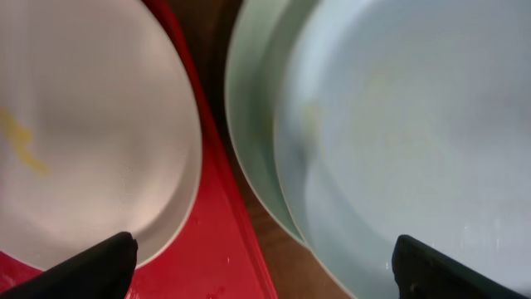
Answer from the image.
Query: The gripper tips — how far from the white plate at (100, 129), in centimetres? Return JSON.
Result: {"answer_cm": 13.2}
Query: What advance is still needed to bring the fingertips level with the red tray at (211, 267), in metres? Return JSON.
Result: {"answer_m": 0.056}
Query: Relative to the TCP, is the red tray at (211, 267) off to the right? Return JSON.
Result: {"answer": false}
